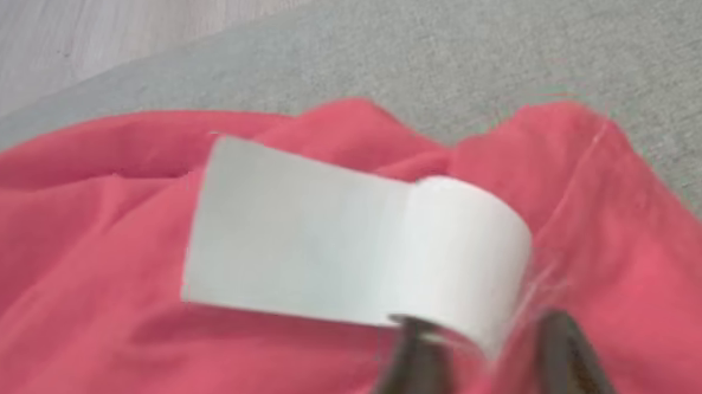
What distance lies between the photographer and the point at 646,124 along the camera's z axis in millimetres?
151

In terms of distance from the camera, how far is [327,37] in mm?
246

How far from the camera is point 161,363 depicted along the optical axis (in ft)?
0.371

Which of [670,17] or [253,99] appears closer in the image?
[670,17]

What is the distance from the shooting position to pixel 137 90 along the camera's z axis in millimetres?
275

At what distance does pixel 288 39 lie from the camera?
0.258 meters

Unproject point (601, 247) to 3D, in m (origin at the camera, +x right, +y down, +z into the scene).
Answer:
(0.050, 0.010, 0.109)

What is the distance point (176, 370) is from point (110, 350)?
1.4 cm

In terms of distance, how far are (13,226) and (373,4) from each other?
0.518 ft

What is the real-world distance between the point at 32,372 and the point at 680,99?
6.66 inches

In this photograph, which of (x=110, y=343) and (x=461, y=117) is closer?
(x=110, y=343)

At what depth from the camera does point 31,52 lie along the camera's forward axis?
1145mm

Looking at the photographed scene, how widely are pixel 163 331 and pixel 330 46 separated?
151 mm

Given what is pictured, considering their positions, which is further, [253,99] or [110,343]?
[253,99]

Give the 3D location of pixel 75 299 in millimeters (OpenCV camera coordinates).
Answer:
(-55, 22, 132)

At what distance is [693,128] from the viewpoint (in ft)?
0.473

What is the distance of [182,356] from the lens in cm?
11.3
